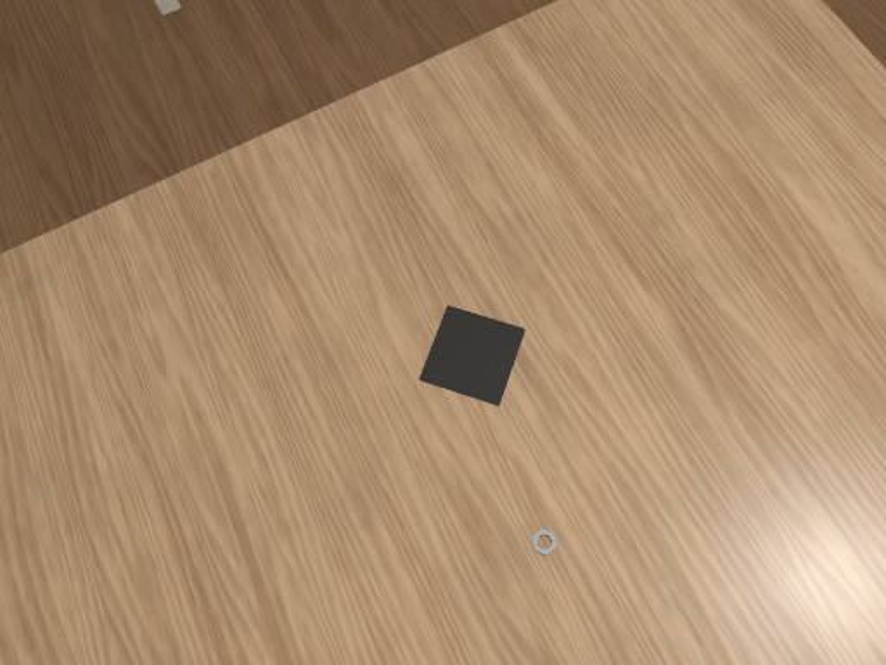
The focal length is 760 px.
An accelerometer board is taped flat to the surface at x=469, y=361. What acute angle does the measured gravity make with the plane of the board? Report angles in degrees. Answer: 90
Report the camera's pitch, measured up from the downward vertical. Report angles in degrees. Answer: 22
